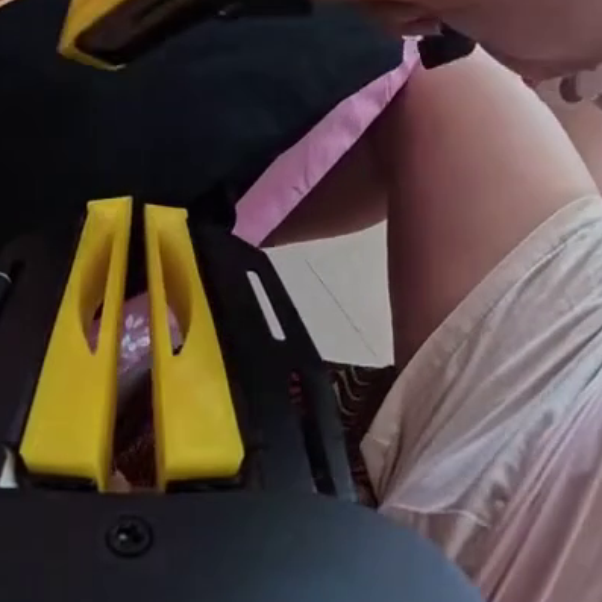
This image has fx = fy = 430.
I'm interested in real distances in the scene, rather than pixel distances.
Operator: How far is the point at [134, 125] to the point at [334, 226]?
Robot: About 17.1 inches.
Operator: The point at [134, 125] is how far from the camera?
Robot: About 8.6 inches.
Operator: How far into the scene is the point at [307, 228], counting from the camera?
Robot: About 25.4 inches.
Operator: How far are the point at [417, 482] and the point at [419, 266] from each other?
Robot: About 7.5 inches.
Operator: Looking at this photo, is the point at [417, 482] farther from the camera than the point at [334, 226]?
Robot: No.
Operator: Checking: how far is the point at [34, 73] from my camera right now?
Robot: About 7.1 inches.
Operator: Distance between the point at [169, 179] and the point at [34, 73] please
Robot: About 4.0 inches.
